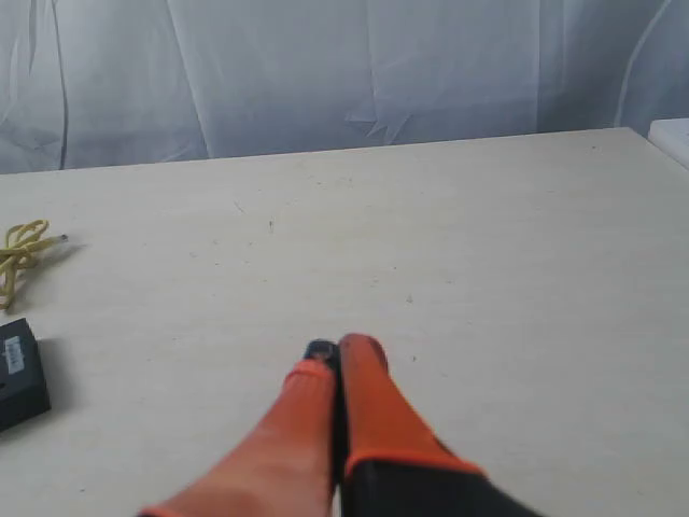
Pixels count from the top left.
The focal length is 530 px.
In camera coordinates, the box near (20, 377) has a depth of 349 millimetres.
distance from the box near (20, 377) to point (380, 205) is roughly 352 millimetres
Between point (640, 424) and point (380, 205), the nearer to the camera turns out to be point (640, 424).
The distance between the camera and point (430, 392) comes out to 347 millimetres.
Of point (661, 430) and point (204, 237), the one with the larger depth is point (204, 237).
As the crow flies, point (600, 430) to point (661, 430) is 34 millimetres.
The camera sees point (600, 430) at a depth of 314 millimetres.
Measured from the camera, point (187, 433) is 334 millimetres away.
